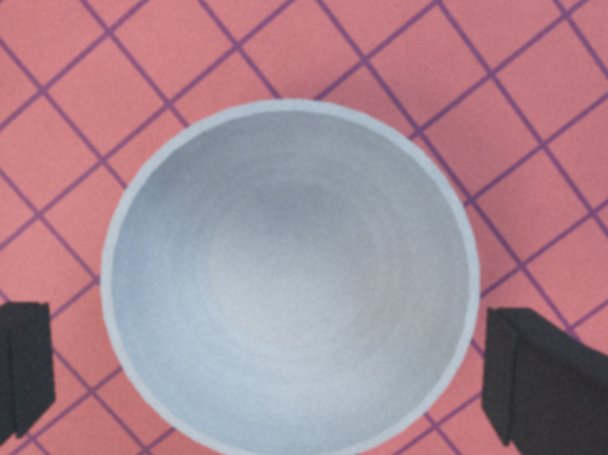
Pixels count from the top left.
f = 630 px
What's the camera's distance to the bowl located at (289, 282), in inches? 8.5 inches
What's the camera's distance to the point at (414, 342), in inches? 7.9 inches
What's the camera's distance to the point at (588, 375), in inches? 4.0 inches
What's the camera's distance to the point at (403, 104), in inches? 8.2 inches
What's the camera's distance to the point at (319, 198), in inches? 8.3 inches
What's the camera's distance to the point at (365, 452), in inches? 9.1 inches
Find the depth of the point at (92, 391). (Unit: inches) 8.9 inches
